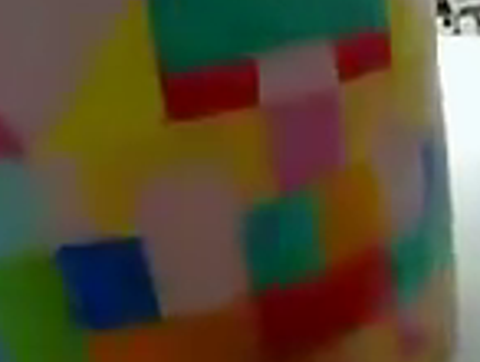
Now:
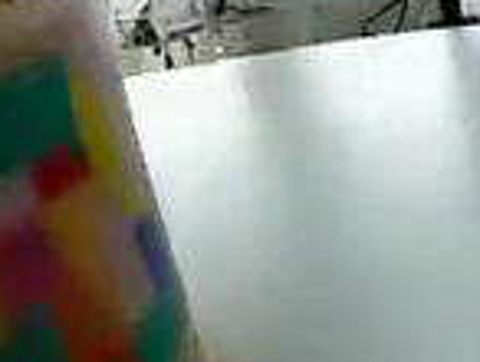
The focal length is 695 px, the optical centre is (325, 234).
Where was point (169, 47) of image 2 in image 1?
[459, 21]
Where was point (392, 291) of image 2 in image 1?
out of view
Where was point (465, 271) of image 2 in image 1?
out of view
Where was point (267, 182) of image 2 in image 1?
out of view
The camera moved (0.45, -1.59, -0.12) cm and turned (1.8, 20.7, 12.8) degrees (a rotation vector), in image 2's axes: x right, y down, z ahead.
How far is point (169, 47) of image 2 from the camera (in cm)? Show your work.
In image 1: (459, 21)
Lens distortion: too large to triangulate
Depth ≈ 445.2 cm
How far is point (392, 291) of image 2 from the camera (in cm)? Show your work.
In image 1: out of view, so can't triangulate
Depth ≈ 27.2 cm
